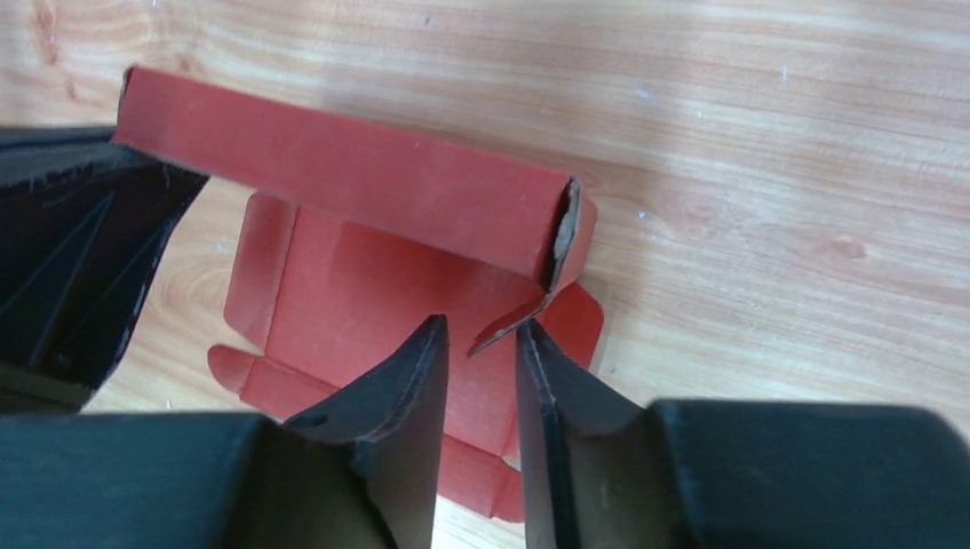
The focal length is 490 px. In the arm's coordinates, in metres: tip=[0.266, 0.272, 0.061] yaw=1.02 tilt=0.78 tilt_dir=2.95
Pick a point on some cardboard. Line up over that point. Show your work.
Cardboard: at (405, 225)
Where the gripper would land: (504, 299)
Error right in the picture ≈ 0.002 m
Error up in the picture ≈ 0.034 m
Picture right, in the arm's axes = (cos(yaw), sin(yaw)) = (cos(1.02), sin(1.02)) = (0.523, 0.852)
Picture up, in the arm's axes = (-sin(yaw), cos(yaw)) = (-0.852, 0.523)
Move = error right · picture right + error up · picture up = 0.002 · (0.523, 0.852) + 0.034 · (-0.852, 0.523) = (-0.028, 0.019) m
Target = tip + move = (0.266, 0.272) + (-0.028, 0.019) = (0.238, 0.291) m
Distance to move = √((-0.028)² + 0.019²) = 0.034 m
Lined up before moving (within 0.02 m)? 0.034 ≥ 0.02, so no
